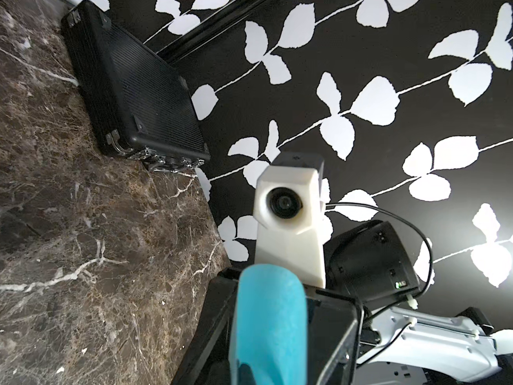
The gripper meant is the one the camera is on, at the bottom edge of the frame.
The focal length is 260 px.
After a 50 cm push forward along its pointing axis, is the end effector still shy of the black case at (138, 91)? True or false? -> false
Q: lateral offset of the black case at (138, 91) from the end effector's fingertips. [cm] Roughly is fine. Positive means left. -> 16
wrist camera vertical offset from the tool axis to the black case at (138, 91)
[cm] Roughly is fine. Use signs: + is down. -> -8
